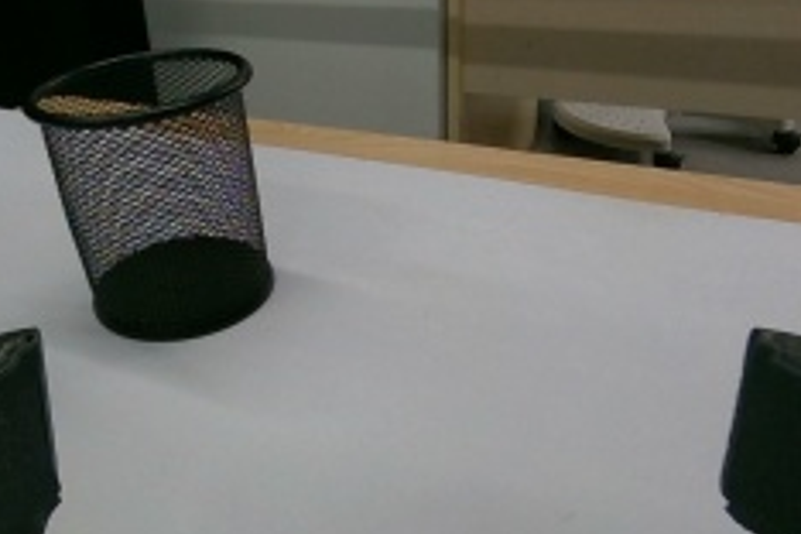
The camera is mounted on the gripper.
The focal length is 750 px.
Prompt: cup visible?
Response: Yes.

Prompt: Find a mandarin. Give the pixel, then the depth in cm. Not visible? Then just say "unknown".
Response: unknown

